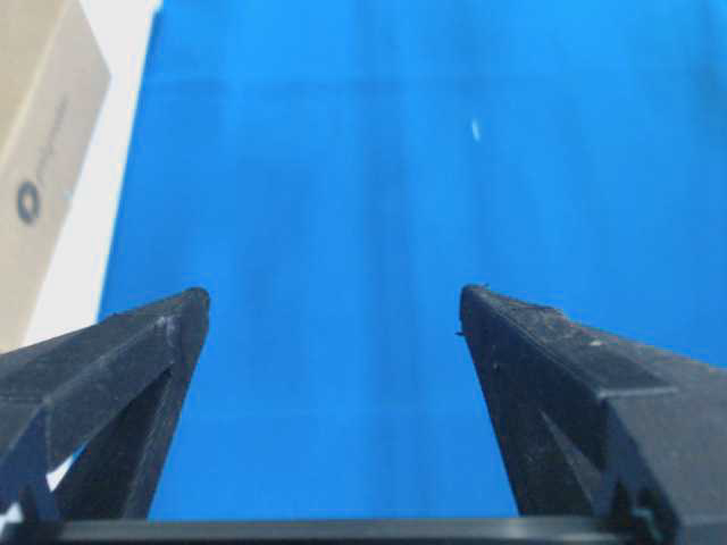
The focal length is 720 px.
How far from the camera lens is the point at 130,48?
503mm

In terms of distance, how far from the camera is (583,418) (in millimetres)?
94

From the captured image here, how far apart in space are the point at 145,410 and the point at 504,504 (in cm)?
31.3

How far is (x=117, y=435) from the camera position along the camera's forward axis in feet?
0.421

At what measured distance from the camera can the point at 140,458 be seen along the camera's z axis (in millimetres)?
126

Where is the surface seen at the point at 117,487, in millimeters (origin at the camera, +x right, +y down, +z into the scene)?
(-39, 37, 122)

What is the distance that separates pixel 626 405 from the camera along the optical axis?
8.6cm

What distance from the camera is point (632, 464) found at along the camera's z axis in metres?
0.080

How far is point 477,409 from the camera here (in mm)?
419

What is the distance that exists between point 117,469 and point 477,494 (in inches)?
12.35

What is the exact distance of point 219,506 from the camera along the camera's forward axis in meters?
0.410

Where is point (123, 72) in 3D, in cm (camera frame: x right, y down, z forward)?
(-15.6, -13.4, 49.5)

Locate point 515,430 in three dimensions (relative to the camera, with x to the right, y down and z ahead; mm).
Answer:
(31, 30, 134)

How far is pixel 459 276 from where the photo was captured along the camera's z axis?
17.85 inches
